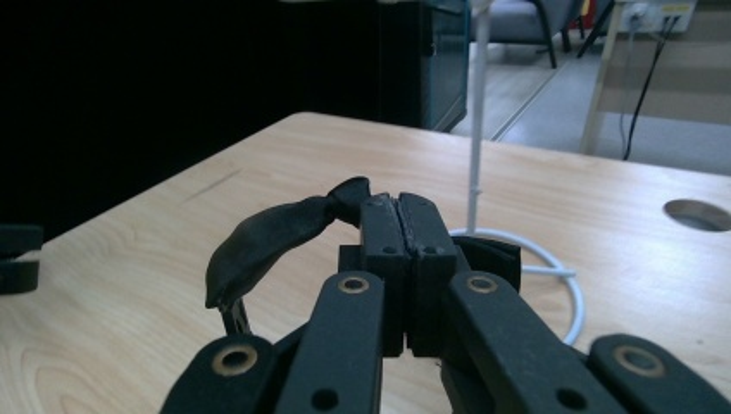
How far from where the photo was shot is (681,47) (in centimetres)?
110.0

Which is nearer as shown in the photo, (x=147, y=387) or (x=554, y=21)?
(x=147, y=387)

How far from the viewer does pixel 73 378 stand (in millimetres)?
253

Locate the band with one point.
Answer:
(266, 237)

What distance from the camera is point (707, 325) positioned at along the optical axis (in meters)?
0.239

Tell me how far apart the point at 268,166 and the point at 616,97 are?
1.294 meters

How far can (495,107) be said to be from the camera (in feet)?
7.624

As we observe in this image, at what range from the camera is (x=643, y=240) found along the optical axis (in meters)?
0.307

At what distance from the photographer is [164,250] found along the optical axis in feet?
1.185

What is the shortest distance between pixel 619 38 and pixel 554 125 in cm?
89.9

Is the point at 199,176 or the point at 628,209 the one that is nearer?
the point at 628,209

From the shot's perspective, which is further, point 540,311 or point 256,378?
point 540,311

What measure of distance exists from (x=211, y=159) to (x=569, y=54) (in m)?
3.452

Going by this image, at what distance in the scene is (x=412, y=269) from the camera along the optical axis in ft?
0.259

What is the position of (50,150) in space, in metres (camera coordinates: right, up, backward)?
(-0.714, 0.127, -0.846)

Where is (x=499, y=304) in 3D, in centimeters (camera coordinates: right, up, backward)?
(2.3, -1.7, -6.4)

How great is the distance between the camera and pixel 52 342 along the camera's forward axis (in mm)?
281

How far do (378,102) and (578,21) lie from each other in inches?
116.66
